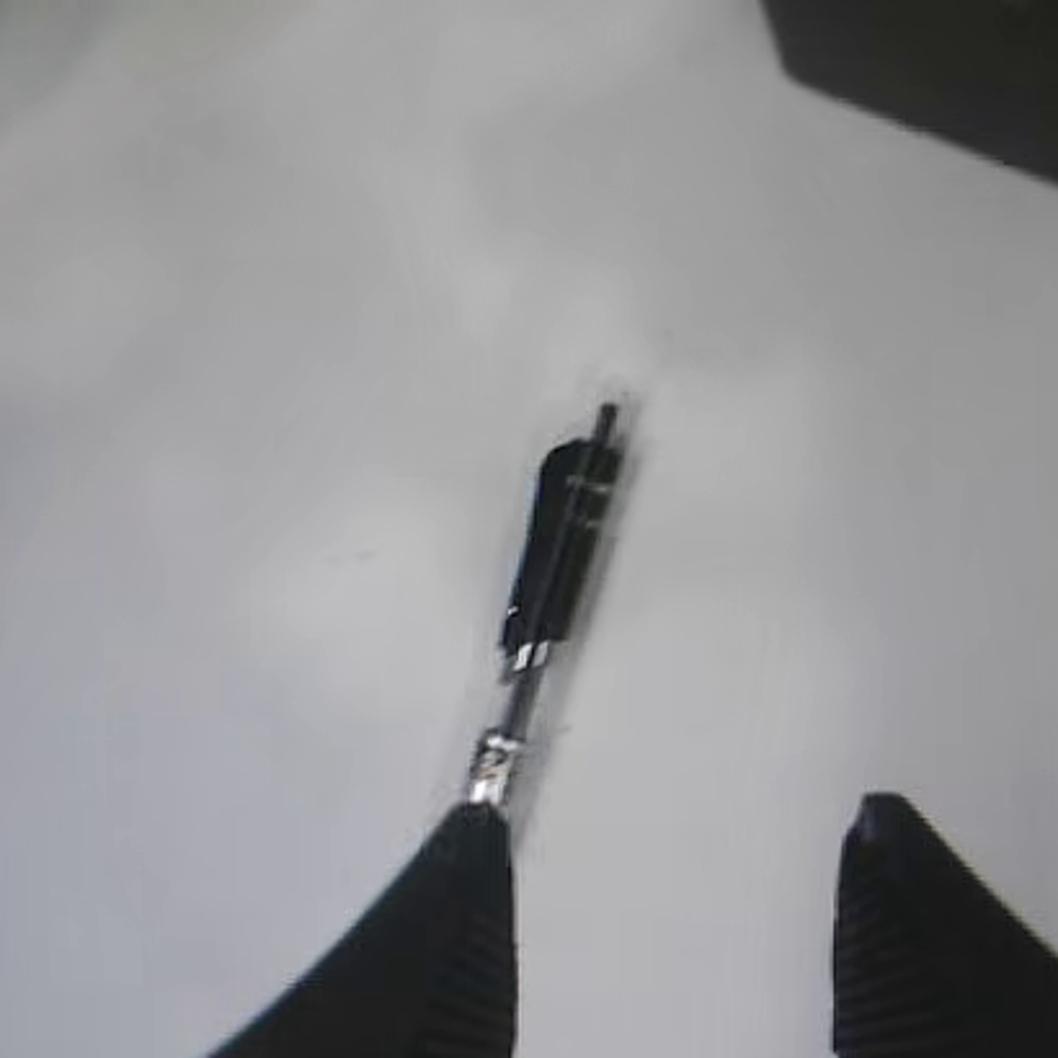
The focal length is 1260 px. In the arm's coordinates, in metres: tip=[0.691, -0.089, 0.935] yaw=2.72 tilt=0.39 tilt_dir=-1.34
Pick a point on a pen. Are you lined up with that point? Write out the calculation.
Pen: at (556, 553)
Spot straight below the gripper: (824, 614)
Error right in the image ≈ -0.055 m
Error up in the image ≈ 0.013 m
Image right, in the arm's axes = (cos(yaw), sin(yaw)) = (cos(2.72), sin(2.72)) = (-0.912, 0.409)
Image up, in the arm's axes = (-sin(yaw), cos(yaw)) = (-0.409, -0.912)
Move = error right × image right + error up × image up = -0.055 × (-0.912, 0.409) + 0.013 × (-0.409, -0.912) = (0.045, -0.034) m
New position = tip + move = (0.691, -0.089) + (0.045, -0.034) = (0.736, -0.123) m
Length of the move = √(0.045² + (-0.034)²) = 0.056 m
Lined up (within 0.02 m)? 0.056 ≥ 0.02, so no
